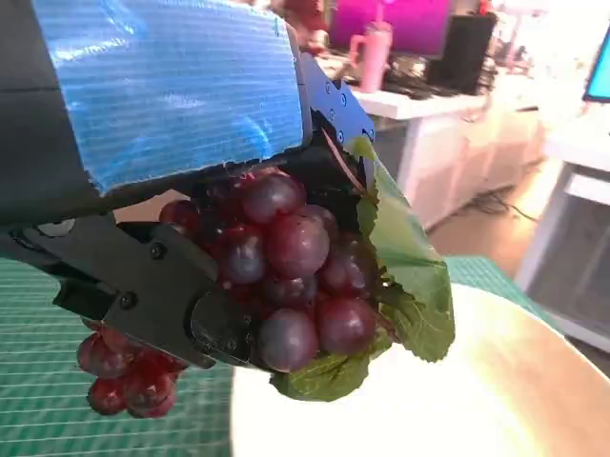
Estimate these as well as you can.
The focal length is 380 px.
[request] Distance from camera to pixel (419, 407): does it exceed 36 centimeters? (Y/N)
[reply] N
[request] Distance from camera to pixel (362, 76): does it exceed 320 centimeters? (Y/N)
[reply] N
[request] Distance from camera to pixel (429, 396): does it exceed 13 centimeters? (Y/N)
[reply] Y
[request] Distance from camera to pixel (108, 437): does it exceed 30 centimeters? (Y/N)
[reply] N
